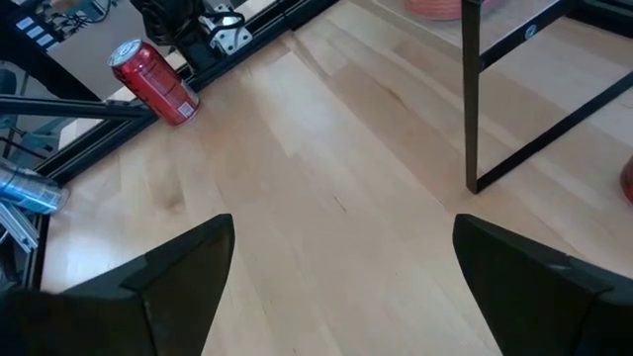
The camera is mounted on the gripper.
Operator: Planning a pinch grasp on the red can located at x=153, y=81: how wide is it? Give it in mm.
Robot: Just about 62mm.
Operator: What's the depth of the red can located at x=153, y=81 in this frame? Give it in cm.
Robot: The red can located at x=153, y=81 sits about 43.8cm away.
